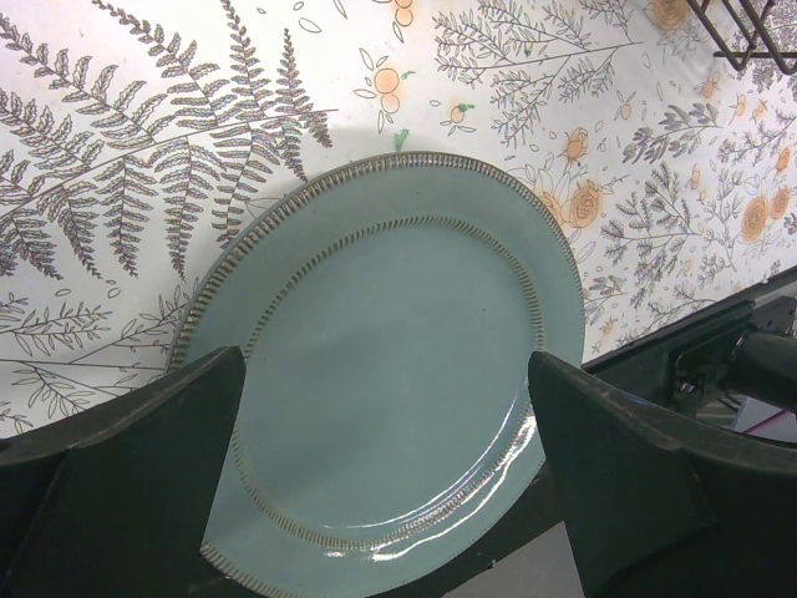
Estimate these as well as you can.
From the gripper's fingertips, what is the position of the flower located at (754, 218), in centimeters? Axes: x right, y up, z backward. (31.8, 9.2, -26.9)
